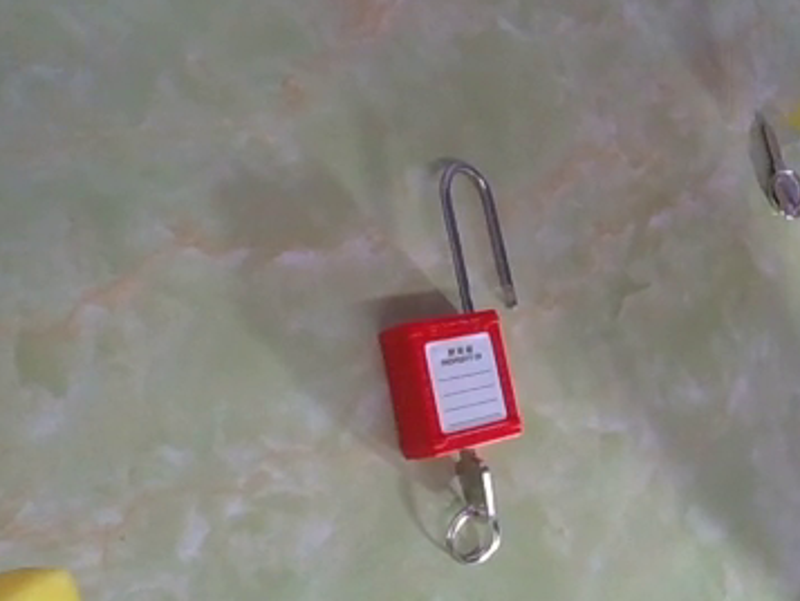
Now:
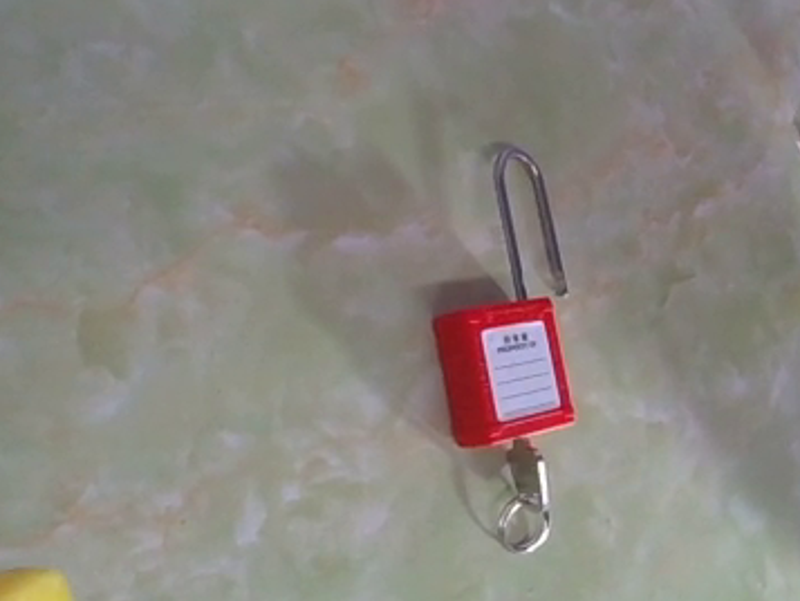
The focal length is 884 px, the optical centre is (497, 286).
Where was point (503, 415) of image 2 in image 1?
[447, 427]
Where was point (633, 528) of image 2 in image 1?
[587, 537]
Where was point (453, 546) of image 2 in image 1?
[401, 558]
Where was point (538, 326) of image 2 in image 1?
[484, 338]
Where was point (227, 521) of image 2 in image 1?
[168, 536]
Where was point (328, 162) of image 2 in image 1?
[271, 180]
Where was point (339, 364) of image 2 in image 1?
[283, 379]
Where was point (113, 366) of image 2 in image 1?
[51, 384]
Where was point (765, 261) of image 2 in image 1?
[722, 270]
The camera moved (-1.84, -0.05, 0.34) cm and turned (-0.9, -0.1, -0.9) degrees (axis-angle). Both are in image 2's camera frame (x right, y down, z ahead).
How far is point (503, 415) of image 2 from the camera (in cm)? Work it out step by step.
In image 1: (447, 427)
Lens distortion: small
Without the rotation = (447, 427) rotated by (0.9, 0.1, 0.9) degrees = (447, 412)
Disparity in x = 447 - 503 = -56 px
Pixels from centre = 447 - 497 = -50 px
Depth = (focal length * move right - pixels from centre * move ahead) / disparity = (884 * (-1.84) - (-50) * 0.34) / (-56) = (-1626.56 - (-17)) / (-56) = -1609.56 / (-56) = 28.7 cm
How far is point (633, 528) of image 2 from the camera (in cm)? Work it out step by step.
In image 1: (587, 537)
Lens distortion: small
Without the rotation = (587, 537) rotated by (0.9, 0.1, 0.9) degrees = (584, 523)
Disparity in x = 584 - 633 = -49 px
Pixels from centre = 584 - 497 = 87 px
Depth = (focal length * move right - pixels from centre * move ahead) / disparity = (884 * (-1.84) - 87 * 0.34) / (-49) = (-1626.56 - 29.58) / (-49) = -1656.14 / (-49) = 33.8 cm
